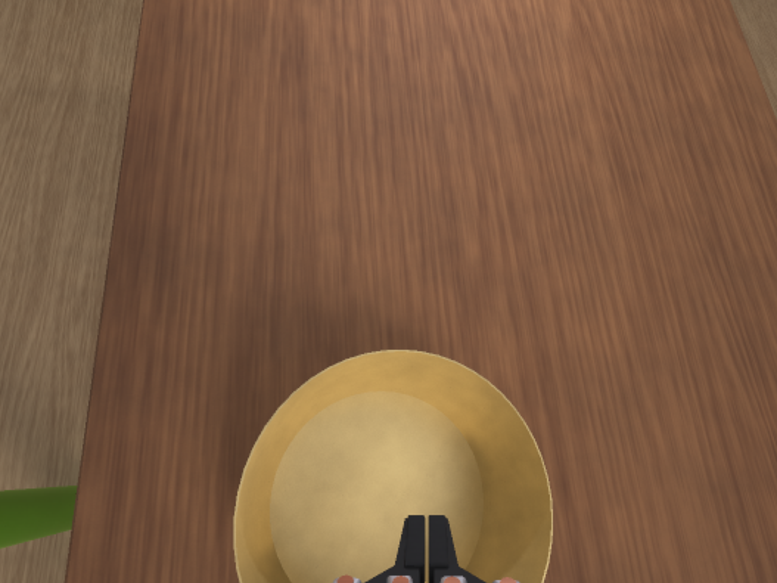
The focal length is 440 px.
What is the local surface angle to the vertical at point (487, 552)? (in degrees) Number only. 20
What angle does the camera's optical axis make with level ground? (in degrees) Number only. 65
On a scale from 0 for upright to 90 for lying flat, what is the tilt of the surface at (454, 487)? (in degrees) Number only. 90
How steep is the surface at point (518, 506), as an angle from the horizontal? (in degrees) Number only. 81
